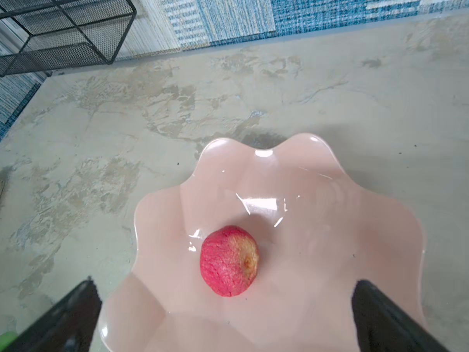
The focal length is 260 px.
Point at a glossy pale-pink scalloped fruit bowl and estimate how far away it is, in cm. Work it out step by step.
Location: (334, 234)
Endpoints: (136, 259), (422, 259)
Size in pixels = 422 - 136 = 286 px
Real size ≈ 23.4 cm
Depth = focal length × real size / size in pixels = 260 × 23.4 / 286 = 21.3 cm
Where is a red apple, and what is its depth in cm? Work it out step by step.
Location: (230, 256)
Endpoints: (200, 261), (258, 261)
Size in pixels = 258 - 200 = 58 px
Real size ≈ 5.1 cm
Depth = focal length × real size / size in pixels = 260 × 5.1 / 58 = 22.9 cm
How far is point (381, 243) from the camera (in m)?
0.197
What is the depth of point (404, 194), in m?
0.251
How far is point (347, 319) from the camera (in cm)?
20.2
